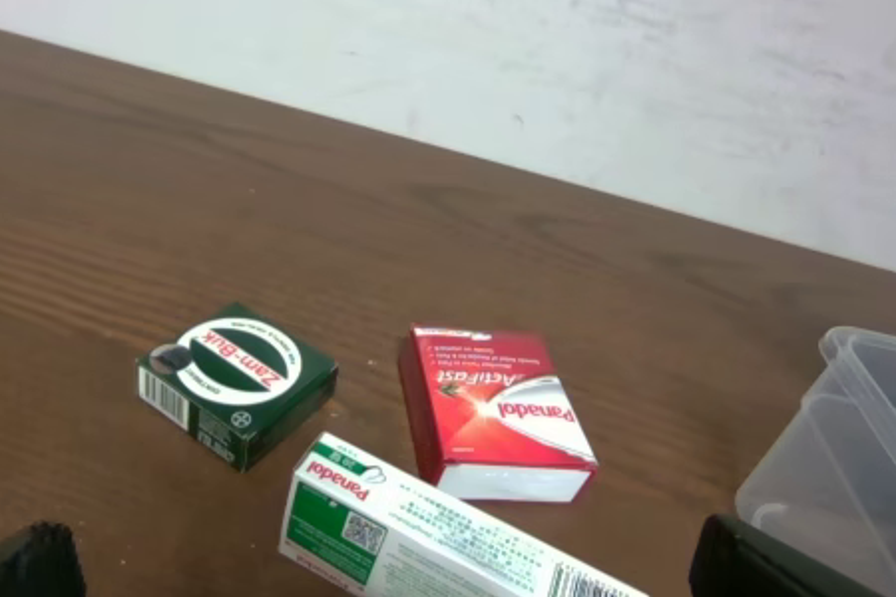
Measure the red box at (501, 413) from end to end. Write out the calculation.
Real size: about 7.7 cm
Edges: (409, 411), (576, 416)
Size in the image = sqrt((576 - 409)^2 + (416 - 411)^2) = 167 px
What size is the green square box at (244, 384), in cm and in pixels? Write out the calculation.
Real size: about 6.7 cm
Edges: (180, 336), (298, 425)
Size in the image = sqrt((298 - 180)^2 + (425 - 336)^2) = 148 px
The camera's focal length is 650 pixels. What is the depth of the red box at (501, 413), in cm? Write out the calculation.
Distance = focal length * real size / size in the image = 650 * 7.7 / 167 = 30.0 cm
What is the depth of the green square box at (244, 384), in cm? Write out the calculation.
Distance = focal length * real size / size in the image = 650 * 6.7 / 148 = 29.4 cm
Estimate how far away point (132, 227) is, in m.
0.399
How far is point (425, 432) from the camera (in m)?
0.293
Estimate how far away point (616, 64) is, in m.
0.518
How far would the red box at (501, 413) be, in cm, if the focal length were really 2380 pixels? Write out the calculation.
Distance = focal length * real size / size in the image = 2380 * 7.7 / 167 = 109.7 cm
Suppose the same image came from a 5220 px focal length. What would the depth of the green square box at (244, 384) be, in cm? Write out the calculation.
Distance = focal length * real size / size in the image = 5220 * 6.7 / 148 = 236.3 cm
